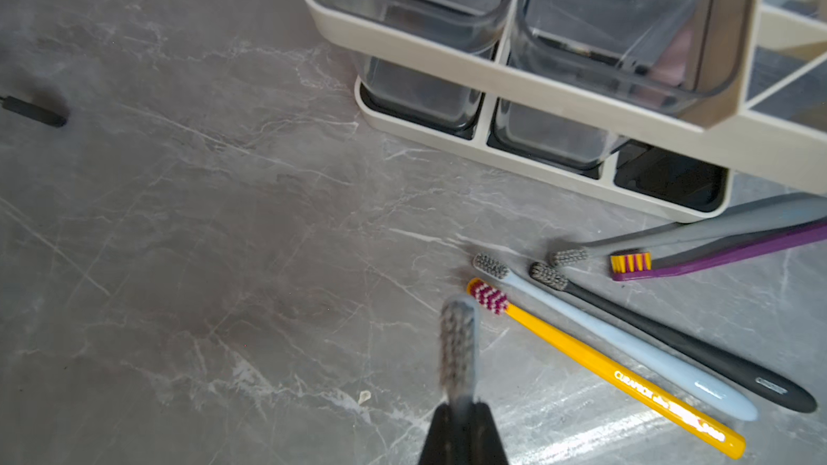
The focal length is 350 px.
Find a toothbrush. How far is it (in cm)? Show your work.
Location: (701, 384)
Opposite edges: (473, 262), (757, 415)
Span in the image = √((757 - 473)² + (415 - 262)²) = 323 px
Actual span ≈ 18.5 cm
Depth = focal length · actual span / span in the image = 350 · 18.5 / 323 = 20.0 cm
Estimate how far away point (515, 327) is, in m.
0.21
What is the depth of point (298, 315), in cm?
20.7
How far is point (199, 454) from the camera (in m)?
0.20
